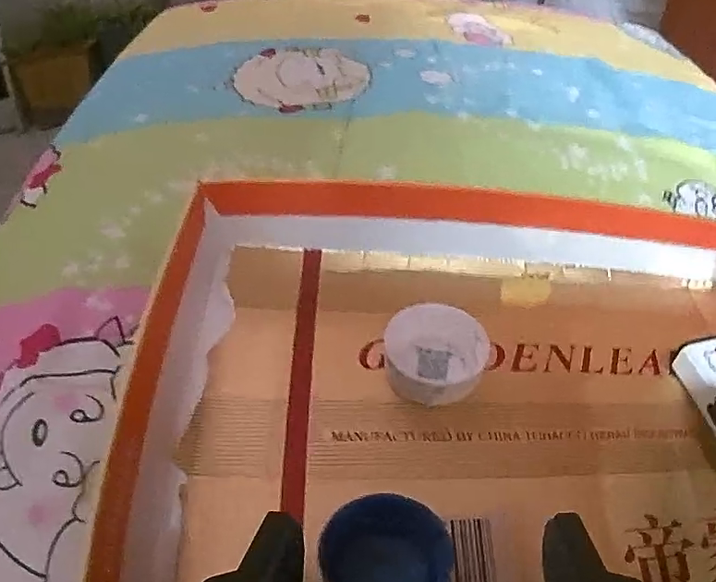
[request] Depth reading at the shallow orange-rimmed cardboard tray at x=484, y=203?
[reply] approximately 19.0 cm
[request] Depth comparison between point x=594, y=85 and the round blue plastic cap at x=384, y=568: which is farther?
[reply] point x=594, y=85
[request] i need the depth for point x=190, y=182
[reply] approximately 24.9 cm
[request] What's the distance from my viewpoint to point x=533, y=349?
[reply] approximately 17.7 cm
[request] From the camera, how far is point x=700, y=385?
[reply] approximately 15.8 cm
